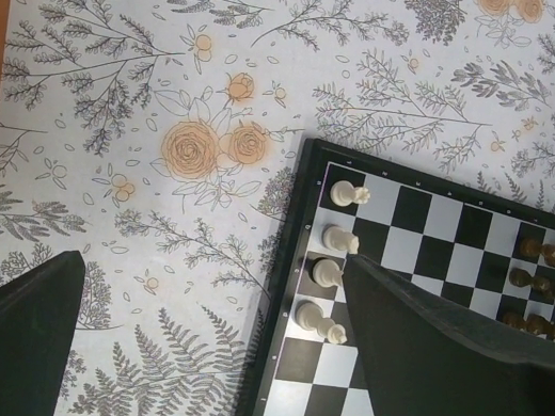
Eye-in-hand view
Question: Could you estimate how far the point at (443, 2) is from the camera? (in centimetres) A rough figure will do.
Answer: 38 centimetres

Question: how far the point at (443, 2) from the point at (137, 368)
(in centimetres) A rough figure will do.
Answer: 36 centimetres

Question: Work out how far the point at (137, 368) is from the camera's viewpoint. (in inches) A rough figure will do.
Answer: 12 inches

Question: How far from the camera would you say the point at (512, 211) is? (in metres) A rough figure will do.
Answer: 0.41 metres

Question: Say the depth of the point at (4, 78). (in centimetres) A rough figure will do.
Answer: 25 centimetres

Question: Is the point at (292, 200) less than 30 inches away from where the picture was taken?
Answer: yes

